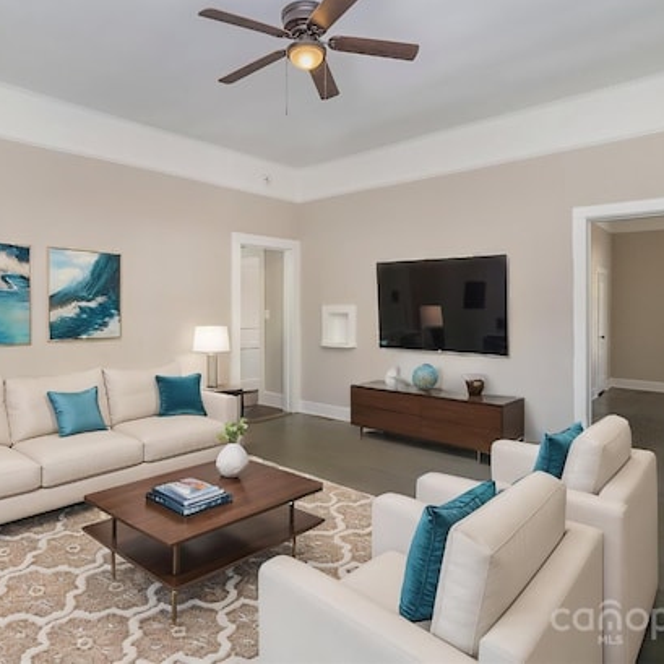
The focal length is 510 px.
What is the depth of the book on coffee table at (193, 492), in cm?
266.1
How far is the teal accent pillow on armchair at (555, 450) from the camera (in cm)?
220.5
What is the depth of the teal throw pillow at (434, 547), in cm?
138.7
